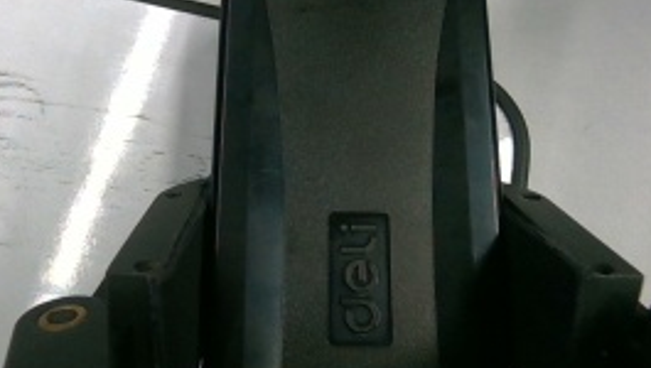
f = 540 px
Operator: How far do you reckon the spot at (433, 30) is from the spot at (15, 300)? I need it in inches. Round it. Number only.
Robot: 4
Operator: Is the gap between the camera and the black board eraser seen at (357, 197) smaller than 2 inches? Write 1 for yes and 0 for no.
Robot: 0
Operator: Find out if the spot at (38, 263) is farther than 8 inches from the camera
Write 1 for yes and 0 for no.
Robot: 0
